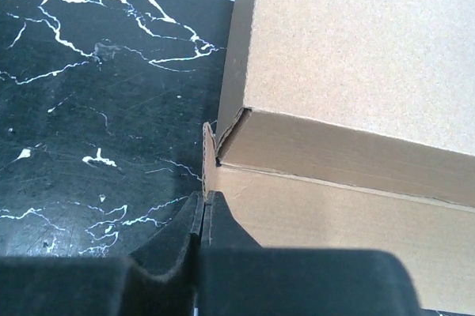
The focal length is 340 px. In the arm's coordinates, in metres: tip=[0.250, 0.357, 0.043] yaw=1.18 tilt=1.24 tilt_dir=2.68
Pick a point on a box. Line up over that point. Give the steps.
Box: pixel (385, 144)
Going straight down, the gripper lands at: (196, 211)
Offset right in the picture ≈ 0.067 m
Offset up in the picture ≈ 0.017 m
Picture right, in the arm's axes = (cos(yaw), sin(yaw)) = (cos(1.18), sin(1.18)) = (0.381, 0.925)
Picture up, in the arm's axes = (-sin(yaw), cos(yaw)) = (-0.925, 0.381)
Move = offset right × picture right + offset up × picture up = 0.067 × (0.381, 0.925) + 0.017 × (-0.925, 0.381) = (0.010, 0.068) m
New position = tip + move = (0.250, 0.357) + (0.010, 0.068) = (0.260, 0.425) m
Length of the move = √(0.010² + 0.068²) = 0.069 m
Lined up to begin with (within 0.02 m)? 0.069 ≥ 0.02, so no
